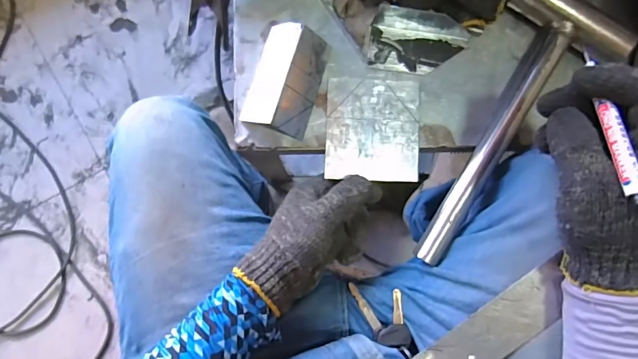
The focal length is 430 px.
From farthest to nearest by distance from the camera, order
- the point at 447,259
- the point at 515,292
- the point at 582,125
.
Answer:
the point at 447,259
the point at 515,292
the point at 582,125

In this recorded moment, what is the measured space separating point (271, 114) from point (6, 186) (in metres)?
0.815

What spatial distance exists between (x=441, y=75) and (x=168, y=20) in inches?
28.86

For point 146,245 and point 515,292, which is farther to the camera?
point 146,245

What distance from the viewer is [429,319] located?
39.4 cm

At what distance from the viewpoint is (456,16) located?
1.353ft

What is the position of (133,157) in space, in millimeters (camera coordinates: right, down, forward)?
(-188, -22, 431)

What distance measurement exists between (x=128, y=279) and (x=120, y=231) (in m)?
0.049

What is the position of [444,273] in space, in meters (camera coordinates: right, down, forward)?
(0.117, 0.087, 0.396)

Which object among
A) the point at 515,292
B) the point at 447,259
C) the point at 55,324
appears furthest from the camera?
the point at 55,324

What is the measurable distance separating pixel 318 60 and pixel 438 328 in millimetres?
278

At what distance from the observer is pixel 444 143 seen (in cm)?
42.5

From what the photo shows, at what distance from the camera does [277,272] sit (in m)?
0.372

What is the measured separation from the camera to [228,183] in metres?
0.448

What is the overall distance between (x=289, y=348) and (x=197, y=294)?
0.105 m

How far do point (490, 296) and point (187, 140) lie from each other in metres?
0.324

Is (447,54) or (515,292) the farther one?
(447,54)

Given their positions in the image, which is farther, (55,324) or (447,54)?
(55,324)

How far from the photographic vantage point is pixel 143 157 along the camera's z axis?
430mm

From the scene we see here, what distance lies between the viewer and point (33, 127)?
92.0cm

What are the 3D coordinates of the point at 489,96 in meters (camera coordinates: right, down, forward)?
(0.172, -0.083, 0.428)

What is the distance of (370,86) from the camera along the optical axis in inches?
16.71

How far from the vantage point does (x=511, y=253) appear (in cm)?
36.5
